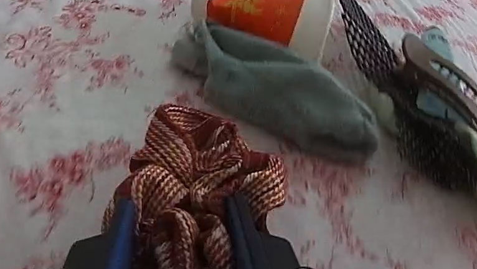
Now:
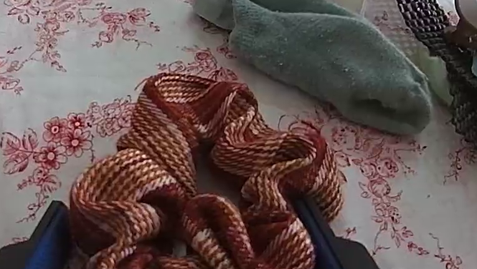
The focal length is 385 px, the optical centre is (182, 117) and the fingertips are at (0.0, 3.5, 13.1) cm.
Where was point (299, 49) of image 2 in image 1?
[264, 94]
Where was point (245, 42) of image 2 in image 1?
[218, 88]
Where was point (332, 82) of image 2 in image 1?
[293, 121]
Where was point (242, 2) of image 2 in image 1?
[215, 53]
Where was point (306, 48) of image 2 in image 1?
[270, 93]
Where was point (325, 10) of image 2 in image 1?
[287, 59]
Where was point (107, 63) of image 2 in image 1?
[99, 107]
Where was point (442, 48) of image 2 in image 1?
[390, 85]
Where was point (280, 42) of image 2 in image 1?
[248, 88]
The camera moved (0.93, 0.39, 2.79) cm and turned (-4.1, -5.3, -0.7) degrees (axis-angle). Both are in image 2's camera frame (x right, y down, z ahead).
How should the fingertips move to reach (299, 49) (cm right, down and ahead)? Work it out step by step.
Same point in image 1: (264, 94)
Lens distortion: too large to triangulate
Depth by eye ≈ 14.5 cm
Right of the camera ≈ 4.6 cm
Down from the camera ≈ -2.7 cm
Offset = (right, down, depth) - fingertips = (4.6, -2.7, 14.5) - (0.0, 3.5, 13.1) = (4.6, -6.2, 1.4) cm
Between the fingers? no
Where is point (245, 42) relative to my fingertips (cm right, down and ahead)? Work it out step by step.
Same point in image 1: (218, 88)
Lens distortion: too large to triangulate
Depth by eye ≈ 15.6 cm
Right of the camera = (x - centre x) · depth / focal length = (245 - 182) · 15.6 / 385 = 2.6 cm
Down from the camera = (y - centre y) · depth / focal length = (42 - 117) · 15.6 / 385 = -3.0 cm
Offset = (right, down, depth) - fingertips = (2.6, -3.0, 15.6) - (0.0, 3.5, 13.1) = (2.6, -6.5, 2.5) cm
Between the fingers? no
